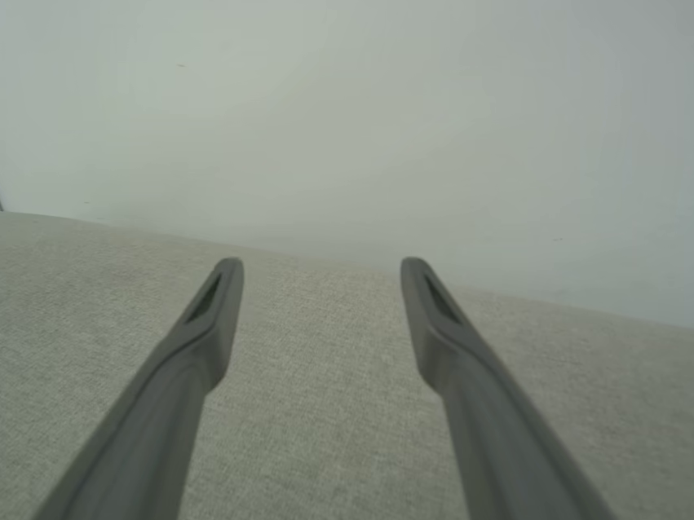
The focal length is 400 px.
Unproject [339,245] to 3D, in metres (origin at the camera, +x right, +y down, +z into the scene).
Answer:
(-0.011, -0.021, 0.560)

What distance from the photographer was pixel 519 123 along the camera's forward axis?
427 millimetres

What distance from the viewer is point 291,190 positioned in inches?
21.54

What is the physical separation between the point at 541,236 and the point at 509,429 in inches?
17.82

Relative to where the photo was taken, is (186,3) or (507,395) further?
(186,3)

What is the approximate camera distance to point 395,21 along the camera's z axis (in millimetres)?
420

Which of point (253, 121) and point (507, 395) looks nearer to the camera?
point (507, 395)

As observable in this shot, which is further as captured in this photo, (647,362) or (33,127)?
(33,127)

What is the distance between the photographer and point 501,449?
2.49 inches

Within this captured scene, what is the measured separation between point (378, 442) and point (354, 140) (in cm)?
38.6

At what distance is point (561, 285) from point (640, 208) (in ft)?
0.379

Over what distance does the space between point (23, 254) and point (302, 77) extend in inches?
14.00

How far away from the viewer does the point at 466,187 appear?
1.548ft

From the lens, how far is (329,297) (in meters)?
0.291

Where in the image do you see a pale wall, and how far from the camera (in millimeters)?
[368,80], 454 millimeters

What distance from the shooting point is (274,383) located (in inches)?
8.12

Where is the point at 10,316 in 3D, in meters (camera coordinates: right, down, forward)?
(-0.228, 0.039, 0.249)

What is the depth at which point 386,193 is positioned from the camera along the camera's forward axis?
0.505 m
